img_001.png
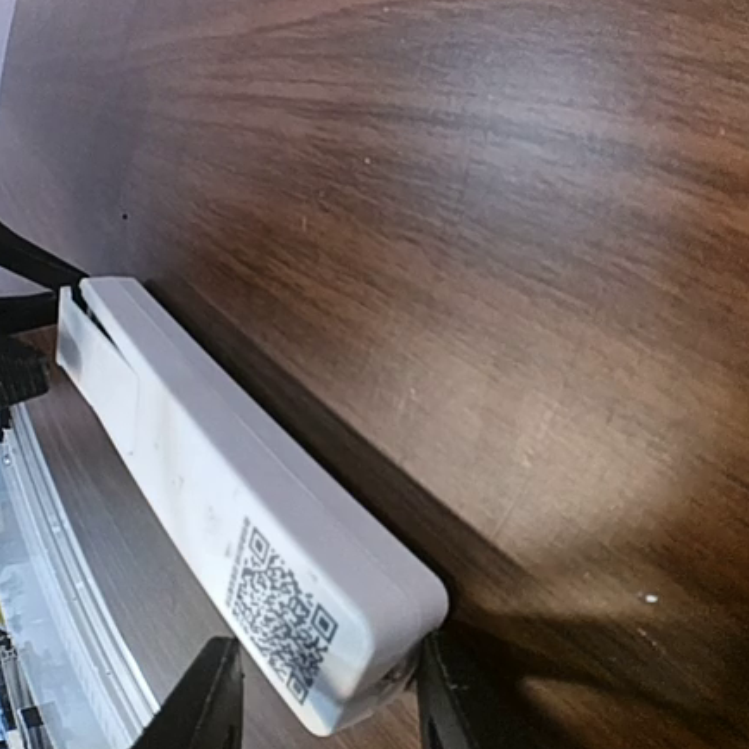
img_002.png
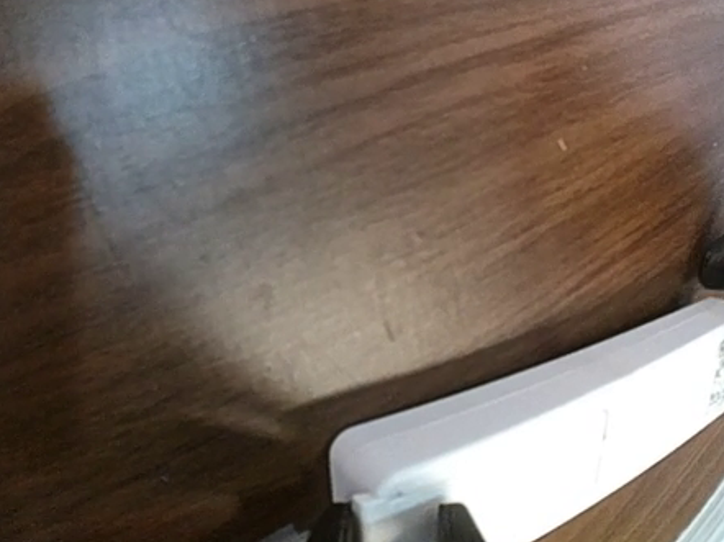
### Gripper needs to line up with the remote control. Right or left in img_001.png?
left

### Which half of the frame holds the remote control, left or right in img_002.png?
right

